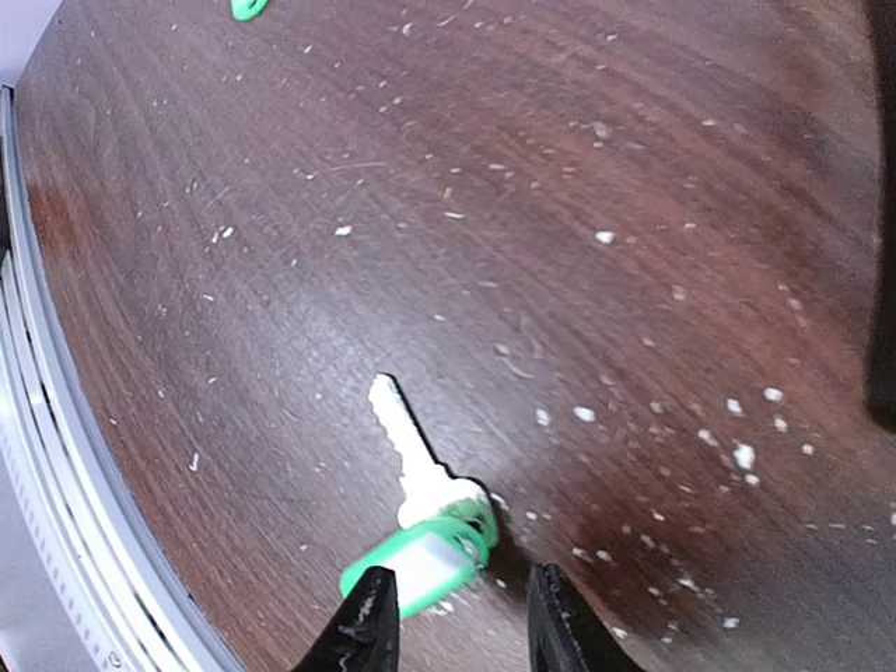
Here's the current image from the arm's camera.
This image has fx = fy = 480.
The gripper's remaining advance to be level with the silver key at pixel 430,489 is 0.03 m.
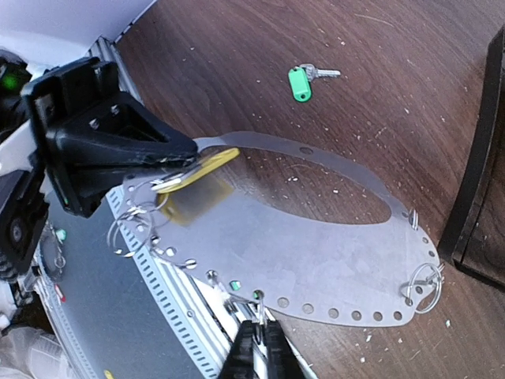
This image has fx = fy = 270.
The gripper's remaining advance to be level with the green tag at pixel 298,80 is 0.28 m.
